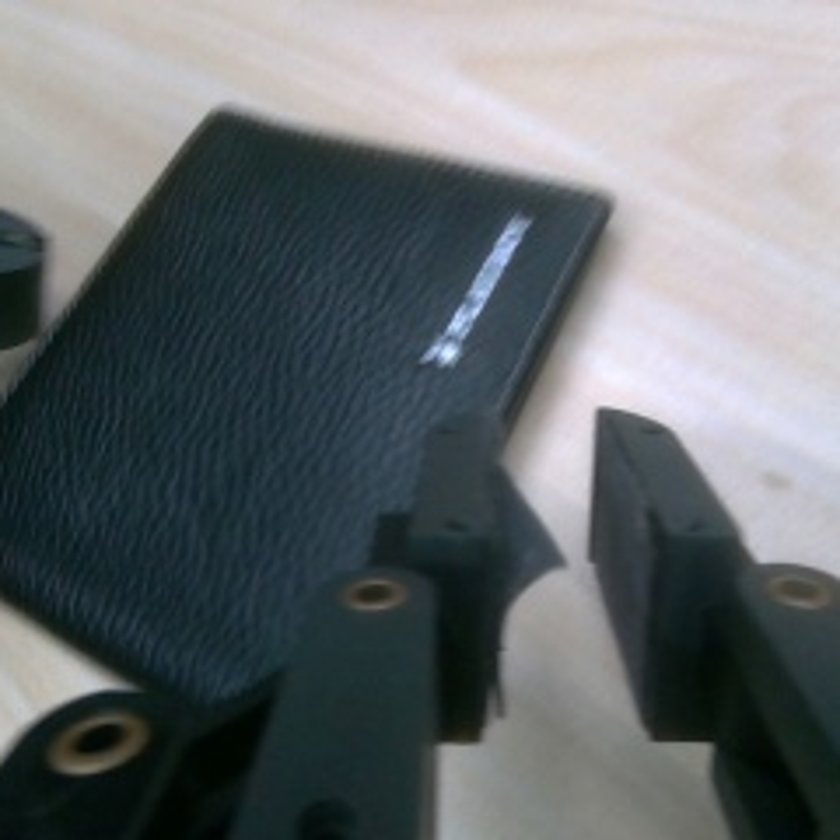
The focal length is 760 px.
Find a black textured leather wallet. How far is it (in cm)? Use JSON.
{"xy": [320, 306], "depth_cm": 15.2}
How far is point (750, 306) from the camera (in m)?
0.133
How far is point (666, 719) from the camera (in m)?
0.077
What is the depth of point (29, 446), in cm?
15.5
